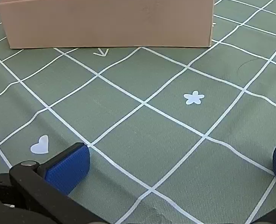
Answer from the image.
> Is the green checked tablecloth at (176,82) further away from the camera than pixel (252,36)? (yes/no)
No.
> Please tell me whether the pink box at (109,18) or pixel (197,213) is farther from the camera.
The pink box at (109,18).
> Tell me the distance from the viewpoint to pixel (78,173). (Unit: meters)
Approx. 0.137m.
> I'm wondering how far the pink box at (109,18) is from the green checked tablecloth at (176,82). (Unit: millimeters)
Approx. 79mm.
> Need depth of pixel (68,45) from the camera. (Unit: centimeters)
Approx. 24.8cm.
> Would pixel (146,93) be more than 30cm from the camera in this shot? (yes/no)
No.
